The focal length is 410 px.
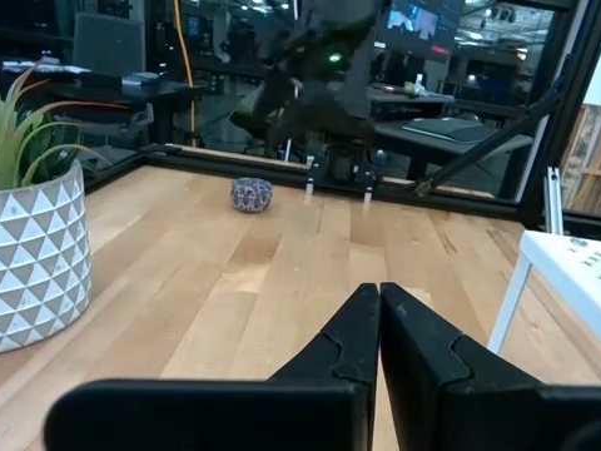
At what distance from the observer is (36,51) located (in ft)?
10.954

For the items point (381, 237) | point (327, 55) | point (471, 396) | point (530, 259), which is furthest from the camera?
point (381, 237)

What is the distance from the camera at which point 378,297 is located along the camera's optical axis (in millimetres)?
92

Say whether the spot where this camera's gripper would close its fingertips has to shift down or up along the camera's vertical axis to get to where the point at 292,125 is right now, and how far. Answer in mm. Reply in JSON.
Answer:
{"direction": "up", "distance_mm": 145}

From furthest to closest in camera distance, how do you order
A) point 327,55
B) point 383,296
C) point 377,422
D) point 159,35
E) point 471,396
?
point 159,35
point 327,55
point 377,422
point 383,296
point 471,396

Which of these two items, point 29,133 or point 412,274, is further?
point 412,274

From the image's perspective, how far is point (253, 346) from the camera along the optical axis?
13.94 inches

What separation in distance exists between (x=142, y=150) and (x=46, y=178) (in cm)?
50.7

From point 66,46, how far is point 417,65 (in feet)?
10.015

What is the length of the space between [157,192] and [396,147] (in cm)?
69.1

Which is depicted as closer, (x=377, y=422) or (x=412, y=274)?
(x=377, y=422)

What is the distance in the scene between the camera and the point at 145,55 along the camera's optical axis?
3.057 meters

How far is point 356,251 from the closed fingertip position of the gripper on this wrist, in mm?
446

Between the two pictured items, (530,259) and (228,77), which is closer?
(530,259)

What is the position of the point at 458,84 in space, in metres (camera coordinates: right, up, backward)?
(1.319, 1.173, -3.267)

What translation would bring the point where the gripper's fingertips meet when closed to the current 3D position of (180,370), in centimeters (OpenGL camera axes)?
(-11.2, -9.2, -21.5)

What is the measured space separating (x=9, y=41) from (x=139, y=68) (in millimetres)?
1162

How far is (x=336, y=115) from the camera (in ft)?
1.617

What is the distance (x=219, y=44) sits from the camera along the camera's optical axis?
3.265 m

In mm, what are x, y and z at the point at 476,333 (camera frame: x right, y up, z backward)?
(182, -112, -402)

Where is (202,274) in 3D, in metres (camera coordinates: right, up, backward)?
(-0.106, -0.054, -0.454)

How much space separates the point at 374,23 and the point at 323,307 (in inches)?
12.70

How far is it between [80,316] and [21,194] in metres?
0.128

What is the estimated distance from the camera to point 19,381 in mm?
298

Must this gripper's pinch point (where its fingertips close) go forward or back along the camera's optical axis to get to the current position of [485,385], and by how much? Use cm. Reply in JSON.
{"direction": "back", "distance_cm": 5.4}

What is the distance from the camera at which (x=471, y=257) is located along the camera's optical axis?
0.575 metres

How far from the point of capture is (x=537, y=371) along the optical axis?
359 millimetres
